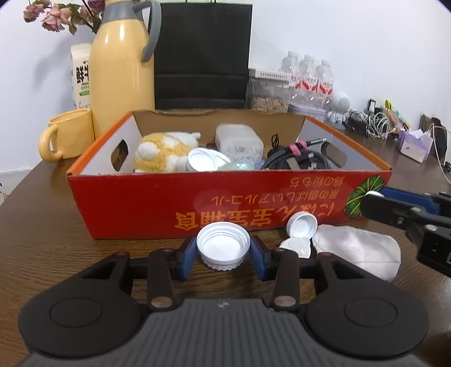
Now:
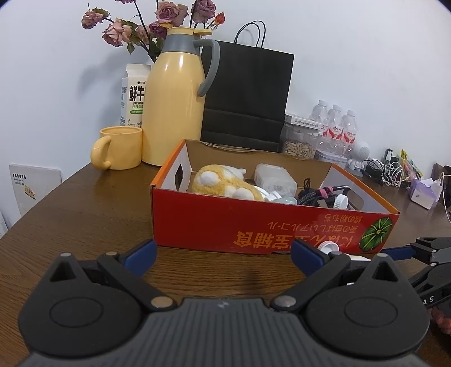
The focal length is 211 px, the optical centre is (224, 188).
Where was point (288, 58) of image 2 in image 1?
[246, 10]
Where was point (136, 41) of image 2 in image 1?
[77, 20]
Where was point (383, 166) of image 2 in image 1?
[366, 117]
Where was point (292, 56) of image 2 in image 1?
[250, 6]
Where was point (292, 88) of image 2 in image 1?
[255, 40]
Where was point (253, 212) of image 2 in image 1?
[187, 187]
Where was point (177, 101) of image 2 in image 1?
[120, 72]
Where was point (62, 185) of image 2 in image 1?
[17, 187]
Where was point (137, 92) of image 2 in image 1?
[84, 72]
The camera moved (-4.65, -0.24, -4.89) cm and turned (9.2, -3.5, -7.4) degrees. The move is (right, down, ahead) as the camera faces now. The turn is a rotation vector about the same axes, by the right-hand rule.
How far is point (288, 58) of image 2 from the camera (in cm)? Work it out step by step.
Same point in image 1: (246, 10)
Lens distortion: too large to triangulate
Estimated depth ~ 47.2 cm
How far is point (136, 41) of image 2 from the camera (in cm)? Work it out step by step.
Same point in image 1: (77, 20)
Lens distortion: too large to triangulate
Estimated depth ~ 40.5 cm
